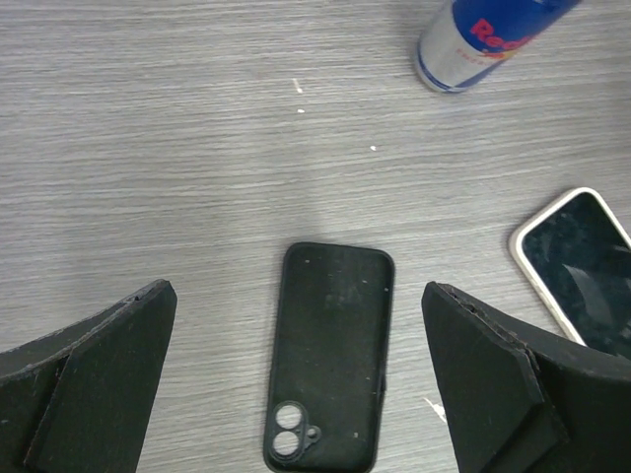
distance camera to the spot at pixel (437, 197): 302 millimetres
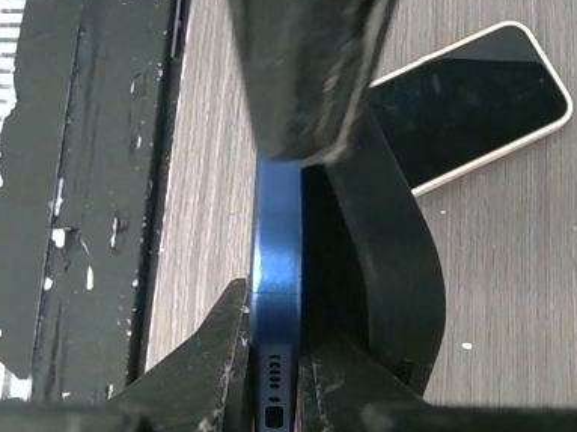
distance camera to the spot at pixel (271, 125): 80 millimetres
